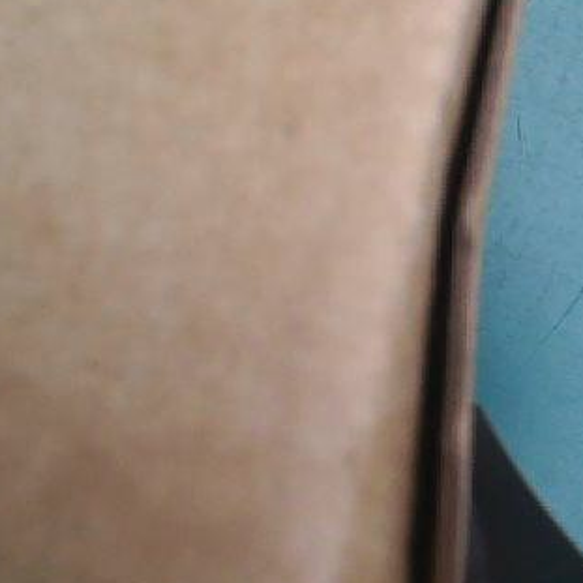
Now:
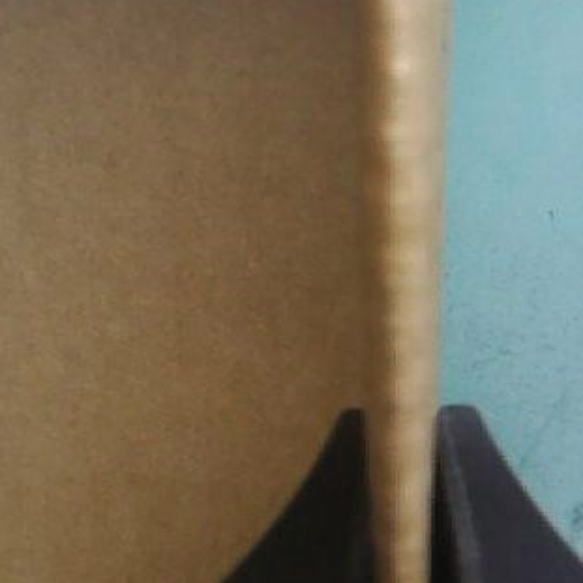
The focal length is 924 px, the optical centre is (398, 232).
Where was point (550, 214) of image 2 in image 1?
out of view
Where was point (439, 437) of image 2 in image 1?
on the gripper
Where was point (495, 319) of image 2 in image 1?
out of view
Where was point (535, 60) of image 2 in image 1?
out of view
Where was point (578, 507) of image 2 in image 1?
out of view
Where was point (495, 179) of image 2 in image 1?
out of view
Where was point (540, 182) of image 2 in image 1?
out of view
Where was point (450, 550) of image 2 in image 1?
on the gripper
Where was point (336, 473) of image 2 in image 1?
on the gripper
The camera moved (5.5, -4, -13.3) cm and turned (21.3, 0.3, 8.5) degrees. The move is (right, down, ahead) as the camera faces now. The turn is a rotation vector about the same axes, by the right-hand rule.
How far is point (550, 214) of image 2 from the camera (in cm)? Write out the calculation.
Same point in image 1: out of view, so can't triangulate
Depth by eye ≈ 47.1 cm
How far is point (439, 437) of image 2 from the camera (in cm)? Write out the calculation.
Same point in image 1: it moves with the camera, so can't triangulate
Depth by eye ≈ 10.7 cm
